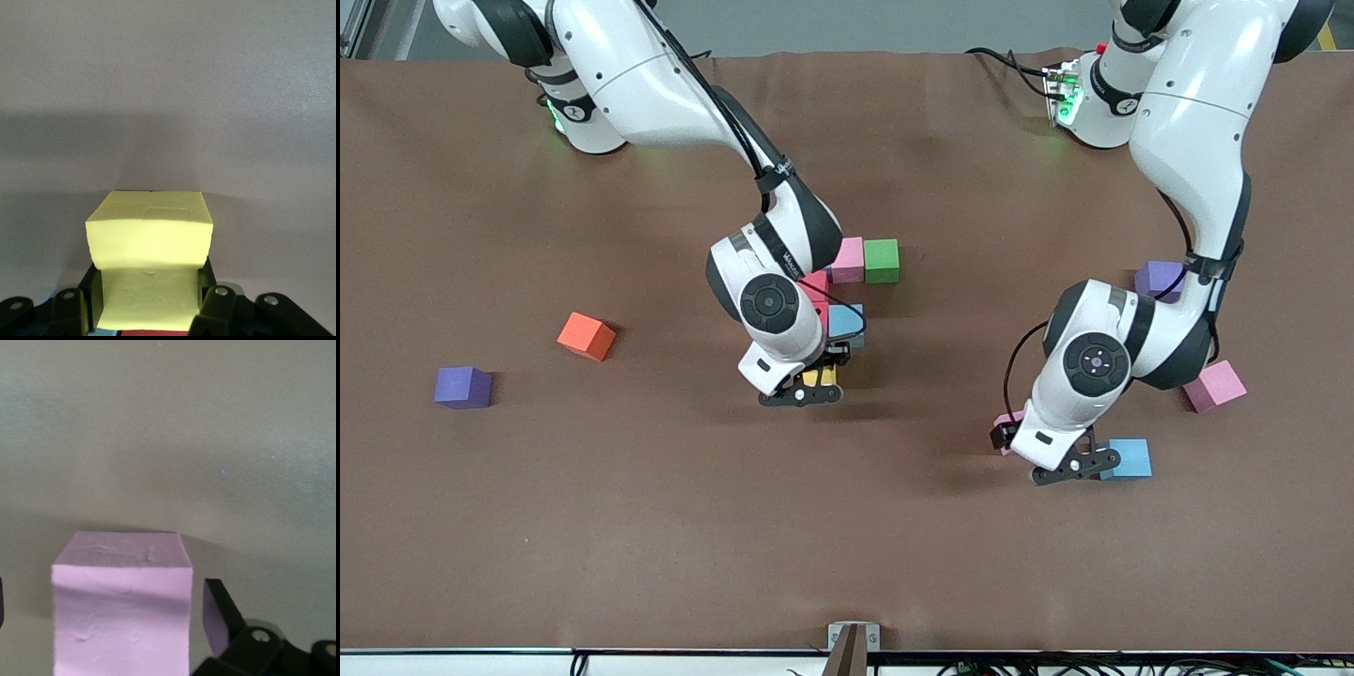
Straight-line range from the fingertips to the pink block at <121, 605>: 1.7 cm.
